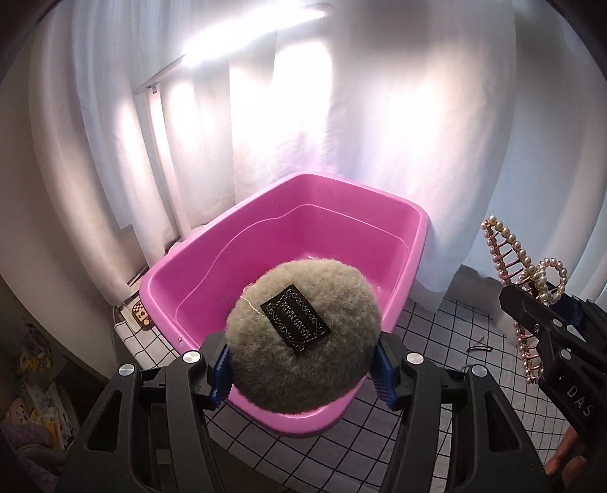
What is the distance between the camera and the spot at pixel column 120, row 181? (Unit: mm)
approx. 315 millimeters
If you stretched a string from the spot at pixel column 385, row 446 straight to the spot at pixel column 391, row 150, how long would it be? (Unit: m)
approx. 0.471 meters
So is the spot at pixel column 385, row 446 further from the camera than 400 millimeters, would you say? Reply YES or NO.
NO
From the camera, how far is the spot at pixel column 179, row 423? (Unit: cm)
approx. 4.5 centimeters
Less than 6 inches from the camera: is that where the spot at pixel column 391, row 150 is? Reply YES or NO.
NO
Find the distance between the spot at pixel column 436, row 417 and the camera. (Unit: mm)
approx. 47 millimeters
